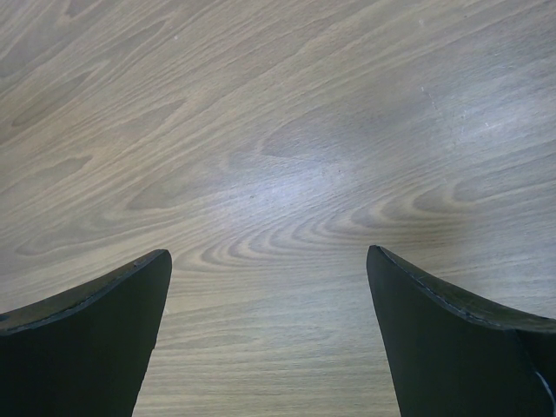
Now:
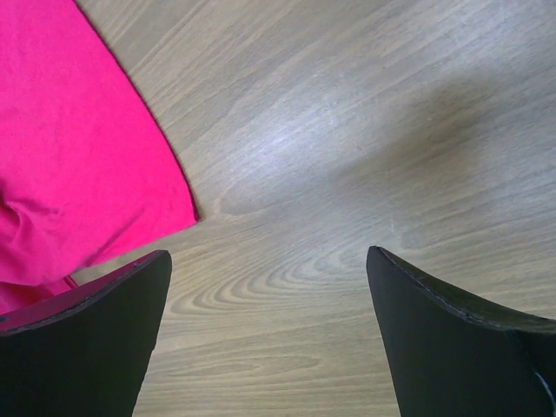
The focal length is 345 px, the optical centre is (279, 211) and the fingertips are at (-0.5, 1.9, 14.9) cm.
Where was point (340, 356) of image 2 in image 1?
[360, 327]
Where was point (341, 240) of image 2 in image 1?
[388, 189]
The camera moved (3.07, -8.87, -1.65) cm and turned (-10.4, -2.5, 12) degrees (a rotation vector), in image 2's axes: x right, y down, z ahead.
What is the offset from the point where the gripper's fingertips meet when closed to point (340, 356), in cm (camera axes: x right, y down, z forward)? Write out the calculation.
In image 1: (360, 327)
Lens distortion: small
With the camera's turn undone = (360, 327) rotated by (10.4, 2.5, -12) degrees = (388, 242)
Parallax in y = 242 − 356 = -114 px
Pixels from centre = 242 − 211 = 31 px
Depth = (focal length × move down − pixels from centre × move ahead) ÷ parallax = (345 × (-8.87) − 31 × (-1.65)) ÷ (-114) = (-3060.15 − (-51.15)) ÷ (-114) = -3009 ÷ (-114) = 26.4 cm
Right of the camera = (x − centre x) × depth ÷ focal length = (340 − 279) × 26.4 ÷ 345 = 4.7 cm
Down from the camera = (y − centre y) × depth ÷ focal length = (356 − 211) × 26.4 ÷ 345 = 11.1 cm
From the fingertips = (right, down, depth) − fingertips = (4.7, 11.1, 26.4) − (-0.5, 1.9, 14.9) = (5.2, 9.2, 11.5) cm
If I closed now, would that point be between the fingertips? no
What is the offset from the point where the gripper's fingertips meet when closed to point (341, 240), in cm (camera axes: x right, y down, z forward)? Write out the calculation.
In image 1: (388, 189)
Lens distortion: small
With the camera's turn undone = (388, 189) rotated by (10.4, 2.5, -12) degrees = (395, 99)
Parallax in y = 99 − 240 = -141 px
Pixels from centre = 99 − 211 = -112 px
Depth = (focal length × move down − pixels from centre × move ahead) ÷ parallax = (345 × (-8.87) − (-112) × (-1.65)) ÷ (-141) = (-3060.15 − 184.8) ÷ (-141) = -3244.95 ÷ (-141) = 23.0 cm
Right of the camera = (x − centre x) × depth ÷ focal length = (341 − 279) × 23.0 ÷ 345 = 4.1 cm
Down from the camera = (y − centre y) × depth ÷ focal length = (240 − 211) × 23.0 ÷ 345 = 1.9 cm
From the fingertips = (right, down, depth) − fingertips = (4.1, 1.9, 23.0) − (-0.5, 1.9, 14.9) = (4.6, 0.0, 8.1) cm
If I closed now, would that point be between the fingertips? no
